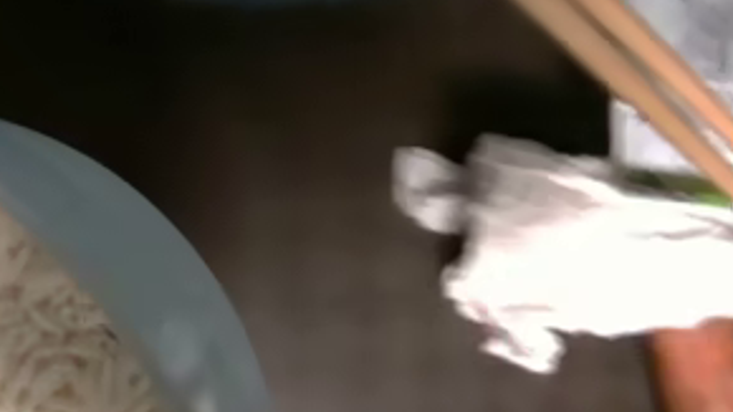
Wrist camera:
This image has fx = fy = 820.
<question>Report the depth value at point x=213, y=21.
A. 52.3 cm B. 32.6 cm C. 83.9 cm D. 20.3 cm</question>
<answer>D</answer>
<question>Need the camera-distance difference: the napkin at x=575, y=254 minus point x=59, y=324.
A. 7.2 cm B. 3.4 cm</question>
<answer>A</answer>
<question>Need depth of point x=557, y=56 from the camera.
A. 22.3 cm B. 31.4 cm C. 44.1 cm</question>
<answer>A</answer>
